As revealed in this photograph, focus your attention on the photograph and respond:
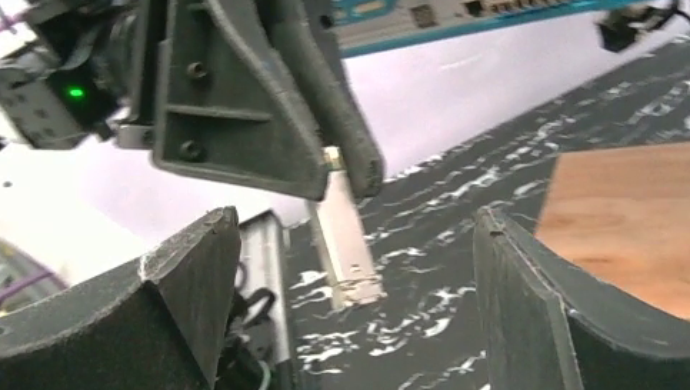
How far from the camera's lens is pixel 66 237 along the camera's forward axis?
0.508 m

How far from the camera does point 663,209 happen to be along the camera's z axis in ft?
1.747

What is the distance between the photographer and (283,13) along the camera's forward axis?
0.243 m

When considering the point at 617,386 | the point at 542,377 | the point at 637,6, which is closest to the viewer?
the point at 617,386

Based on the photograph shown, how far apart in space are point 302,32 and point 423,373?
377mm

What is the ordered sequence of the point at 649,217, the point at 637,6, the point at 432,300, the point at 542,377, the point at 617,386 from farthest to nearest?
the point at 432,300, the point at 649,217, the point at 637,6, the point at 542,377, the point at 617,386

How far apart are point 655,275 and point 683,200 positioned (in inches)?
3.55

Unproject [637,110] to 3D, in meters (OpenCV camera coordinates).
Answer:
(0.335, -0.096, 0.681)

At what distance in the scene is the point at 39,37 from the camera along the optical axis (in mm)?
315

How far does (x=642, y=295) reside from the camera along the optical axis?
0.477 metres

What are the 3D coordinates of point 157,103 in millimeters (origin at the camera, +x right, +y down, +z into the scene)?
(-72, -36, 243)

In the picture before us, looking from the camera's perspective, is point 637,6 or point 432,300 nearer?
point 637,6

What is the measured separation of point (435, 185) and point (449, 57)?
0.172 meters

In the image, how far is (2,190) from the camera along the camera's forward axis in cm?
50.5

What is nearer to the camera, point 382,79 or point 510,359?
point 510,359

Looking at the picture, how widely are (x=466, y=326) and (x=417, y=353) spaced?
0.161ft

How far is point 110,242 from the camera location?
1.714 ft

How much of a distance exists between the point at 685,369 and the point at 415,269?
603 mm

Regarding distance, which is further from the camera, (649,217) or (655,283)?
(649,217)

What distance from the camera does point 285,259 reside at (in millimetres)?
768

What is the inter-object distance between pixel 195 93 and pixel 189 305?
0.447 ft

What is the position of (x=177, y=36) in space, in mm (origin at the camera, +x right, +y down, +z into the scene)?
(-61, -58, 228)

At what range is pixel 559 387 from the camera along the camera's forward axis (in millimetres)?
79
